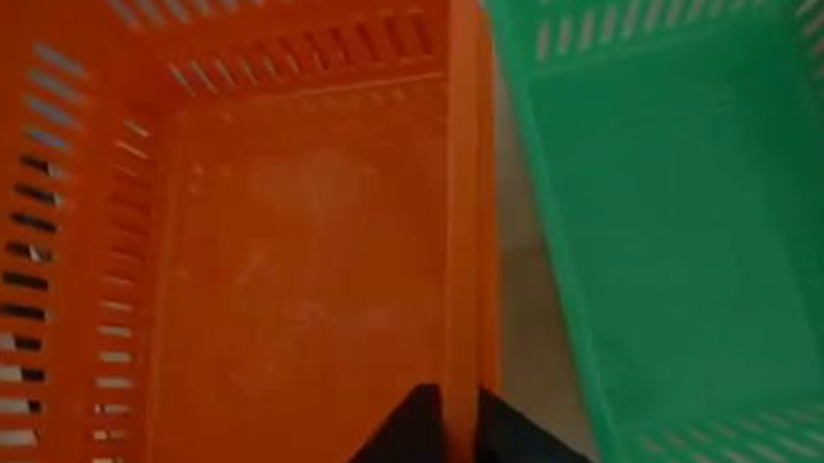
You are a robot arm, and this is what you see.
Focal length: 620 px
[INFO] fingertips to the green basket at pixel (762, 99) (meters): 0.322
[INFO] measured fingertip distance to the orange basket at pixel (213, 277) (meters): 0.124
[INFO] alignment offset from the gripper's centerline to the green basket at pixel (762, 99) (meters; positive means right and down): (0.187, -0.051)
